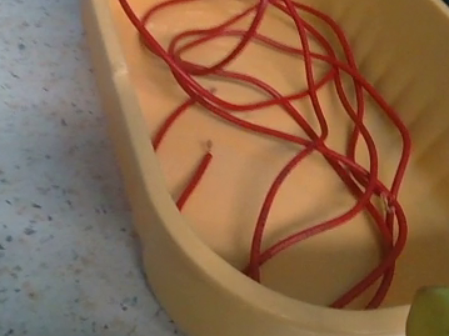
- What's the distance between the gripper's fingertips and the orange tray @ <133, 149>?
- About 5.0 cm from the orange tray @ <133, 149>.
